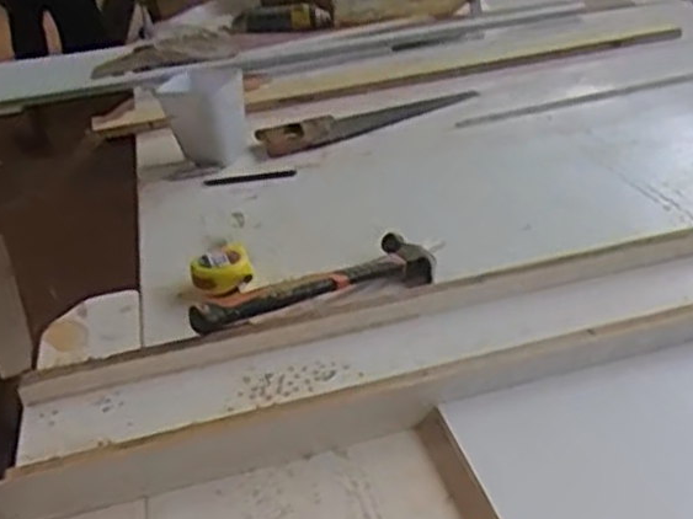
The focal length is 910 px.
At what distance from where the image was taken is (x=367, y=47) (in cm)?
182.9

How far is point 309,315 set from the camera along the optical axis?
907mm

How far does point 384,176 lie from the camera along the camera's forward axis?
126.5 cm

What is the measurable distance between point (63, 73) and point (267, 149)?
146.8 centimetres

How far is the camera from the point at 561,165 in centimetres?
124.4

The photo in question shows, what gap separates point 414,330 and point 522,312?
4.20 inches

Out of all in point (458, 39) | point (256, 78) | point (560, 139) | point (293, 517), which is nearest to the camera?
point (293, 517)

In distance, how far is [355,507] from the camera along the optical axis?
68.0 centimetres

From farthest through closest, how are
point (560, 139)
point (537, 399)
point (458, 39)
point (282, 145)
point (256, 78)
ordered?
point (458, 39)
point (256, 78)
point (282, 145)
point (560, 139)
point (537, 399)

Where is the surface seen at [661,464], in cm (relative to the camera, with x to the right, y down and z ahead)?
(25.0, 16.3, 70.9)

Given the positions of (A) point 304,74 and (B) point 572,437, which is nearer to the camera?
(B) point 572,437

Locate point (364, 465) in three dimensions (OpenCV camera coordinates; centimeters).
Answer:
(1.5, 16.4, 72.4)

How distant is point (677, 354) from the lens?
766 millimetres

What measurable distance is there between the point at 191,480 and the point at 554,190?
0.710 metres

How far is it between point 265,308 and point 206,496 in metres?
0.222

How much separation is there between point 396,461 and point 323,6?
5.119ft

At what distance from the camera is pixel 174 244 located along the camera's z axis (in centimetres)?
124.0

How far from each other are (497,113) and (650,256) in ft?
1.798

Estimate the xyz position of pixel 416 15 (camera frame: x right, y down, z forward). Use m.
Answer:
(0.156, -0.544, 2.007)

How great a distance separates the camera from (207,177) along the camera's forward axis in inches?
51.87

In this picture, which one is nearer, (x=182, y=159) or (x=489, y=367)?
(x=489, y=367)

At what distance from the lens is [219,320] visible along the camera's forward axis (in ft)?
2.828

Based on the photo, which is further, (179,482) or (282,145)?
(282,145)
